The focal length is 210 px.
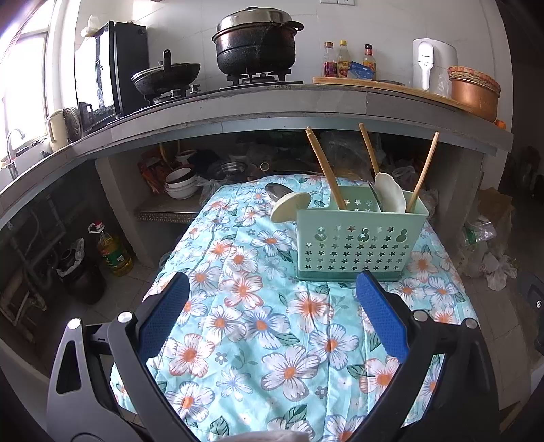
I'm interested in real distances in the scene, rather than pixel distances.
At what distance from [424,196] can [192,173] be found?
3.055 feet

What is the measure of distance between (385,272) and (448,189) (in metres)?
0.531

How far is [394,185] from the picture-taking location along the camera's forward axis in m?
0.230

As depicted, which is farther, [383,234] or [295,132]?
[295,132]

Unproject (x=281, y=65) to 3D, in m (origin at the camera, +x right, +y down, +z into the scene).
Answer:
(0.025, -0.484, 0.543)

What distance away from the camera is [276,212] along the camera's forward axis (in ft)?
0.797

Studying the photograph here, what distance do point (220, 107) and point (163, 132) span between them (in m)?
0.200

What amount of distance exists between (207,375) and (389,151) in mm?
1028

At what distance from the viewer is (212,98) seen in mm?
447

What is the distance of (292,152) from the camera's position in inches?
35.50

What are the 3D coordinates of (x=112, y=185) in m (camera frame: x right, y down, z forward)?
(-0.720, -0.139, 0.725)

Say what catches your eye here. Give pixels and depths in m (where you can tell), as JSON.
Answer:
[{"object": "black pot", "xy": [255, 41], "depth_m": 0.450}, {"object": "mint green utensil holder", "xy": [360, 238], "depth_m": 0.267}, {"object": "metal spoon", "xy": [275, 192]}, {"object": "floral cloth table", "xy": [245, 306], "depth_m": 0.288}, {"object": "white spoon", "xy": [389, 196], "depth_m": 0.252}, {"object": "concrete counter", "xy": [272, 105], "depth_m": 0.441}]

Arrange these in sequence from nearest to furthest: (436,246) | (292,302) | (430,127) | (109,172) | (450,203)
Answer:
1. (292,302)
2. (436,246)
3. (430,127)
4. (450,203)
5. (109,172)

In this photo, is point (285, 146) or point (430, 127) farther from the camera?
point (285, 146)

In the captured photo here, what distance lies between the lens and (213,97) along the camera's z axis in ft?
1.464

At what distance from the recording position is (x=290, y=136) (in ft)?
2.841

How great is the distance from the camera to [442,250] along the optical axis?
1.080 ft

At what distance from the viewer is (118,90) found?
0.685 metres
